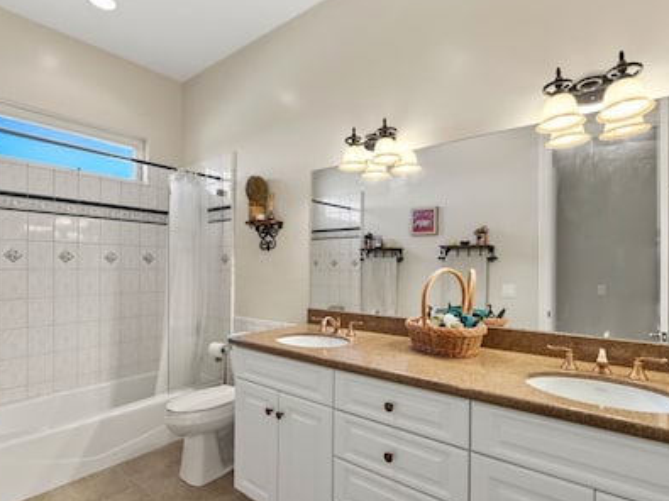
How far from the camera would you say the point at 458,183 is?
6.42 ft

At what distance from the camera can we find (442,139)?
203cm

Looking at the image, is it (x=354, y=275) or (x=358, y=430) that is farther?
(x=354, y=275)

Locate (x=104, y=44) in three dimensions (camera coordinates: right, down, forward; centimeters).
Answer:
(-167, -148, 294)

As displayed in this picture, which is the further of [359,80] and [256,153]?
[256,153]

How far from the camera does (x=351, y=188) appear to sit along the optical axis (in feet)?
7.77

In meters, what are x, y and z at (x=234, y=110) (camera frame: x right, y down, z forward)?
(-0.76, -1.04, 3.06)

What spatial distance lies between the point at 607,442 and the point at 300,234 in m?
1.96

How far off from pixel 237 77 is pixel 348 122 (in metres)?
1.15

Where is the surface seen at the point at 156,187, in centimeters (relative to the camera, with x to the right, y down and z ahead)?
(-146, -51, 327)

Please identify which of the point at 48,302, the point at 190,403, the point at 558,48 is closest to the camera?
the point at 558,48

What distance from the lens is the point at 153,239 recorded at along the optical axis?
3.26m

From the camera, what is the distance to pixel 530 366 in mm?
1482

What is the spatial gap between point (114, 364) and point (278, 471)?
6.32ft

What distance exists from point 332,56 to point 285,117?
49 cm

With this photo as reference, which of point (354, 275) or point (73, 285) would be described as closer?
point (354, 275)

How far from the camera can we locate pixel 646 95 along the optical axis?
4.90ft

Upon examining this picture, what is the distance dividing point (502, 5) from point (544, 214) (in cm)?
97

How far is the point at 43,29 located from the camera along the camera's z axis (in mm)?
2711

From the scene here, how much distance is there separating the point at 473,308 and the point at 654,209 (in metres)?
0.75

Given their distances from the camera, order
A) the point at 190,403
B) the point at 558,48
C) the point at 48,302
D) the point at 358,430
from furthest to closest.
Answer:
the point at 48,302 → the point at 190,403 → the point at 558,48 → the point at 358,430

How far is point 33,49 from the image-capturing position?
266 centimetres

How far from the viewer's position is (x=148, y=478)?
2206mm
